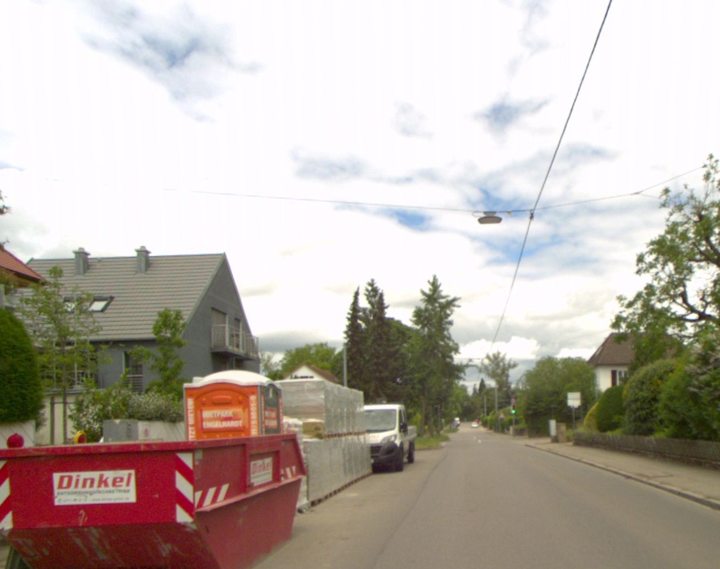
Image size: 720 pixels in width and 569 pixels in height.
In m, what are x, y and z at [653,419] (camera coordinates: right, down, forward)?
(10.20, 4.46, 18.34)

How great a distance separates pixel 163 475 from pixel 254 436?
11.6 feet

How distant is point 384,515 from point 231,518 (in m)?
4.74

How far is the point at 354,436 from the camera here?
1497 centimetres

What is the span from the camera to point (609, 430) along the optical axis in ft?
83.1

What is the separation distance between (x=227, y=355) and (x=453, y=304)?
45.6 ft

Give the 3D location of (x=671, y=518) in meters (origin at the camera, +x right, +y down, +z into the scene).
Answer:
(4.78, 3.48, 7.76)

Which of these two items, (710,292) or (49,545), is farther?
(710,292)

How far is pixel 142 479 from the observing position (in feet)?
16.4

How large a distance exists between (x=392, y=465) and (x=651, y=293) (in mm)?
12945

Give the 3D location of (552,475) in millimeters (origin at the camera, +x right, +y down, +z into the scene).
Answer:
(5166, 4980, 14362)

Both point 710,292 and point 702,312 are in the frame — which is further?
point 702,312

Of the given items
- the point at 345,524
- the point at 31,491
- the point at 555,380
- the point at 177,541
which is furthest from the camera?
the point at 555,380

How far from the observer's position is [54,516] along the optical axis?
5082 mm

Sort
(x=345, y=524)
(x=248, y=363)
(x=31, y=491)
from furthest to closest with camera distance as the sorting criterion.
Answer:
1. (x=248, y=363)
2. (x=345, y=524)
3. (x=31, y=491)

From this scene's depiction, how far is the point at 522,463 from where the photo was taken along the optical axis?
1867cm

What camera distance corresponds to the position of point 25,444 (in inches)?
338

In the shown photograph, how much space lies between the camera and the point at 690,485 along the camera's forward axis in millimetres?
10560

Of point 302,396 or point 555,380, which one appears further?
point 555,380

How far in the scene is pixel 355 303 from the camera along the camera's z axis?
56136mm

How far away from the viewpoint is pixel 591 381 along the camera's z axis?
155ft

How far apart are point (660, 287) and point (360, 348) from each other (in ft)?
121

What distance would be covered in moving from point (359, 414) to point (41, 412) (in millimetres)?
8164
